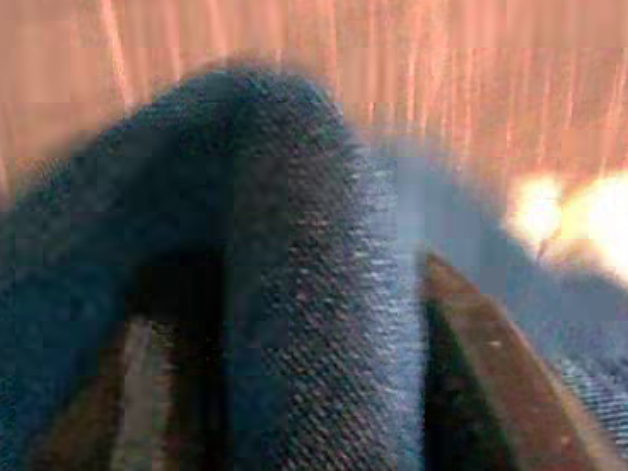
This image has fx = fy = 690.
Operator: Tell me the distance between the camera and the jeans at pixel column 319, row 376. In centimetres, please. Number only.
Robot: 6.1
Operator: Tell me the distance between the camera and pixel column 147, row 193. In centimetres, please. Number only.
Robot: 9.1
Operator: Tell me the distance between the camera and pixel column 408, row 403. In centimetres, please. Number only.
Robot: 6.3
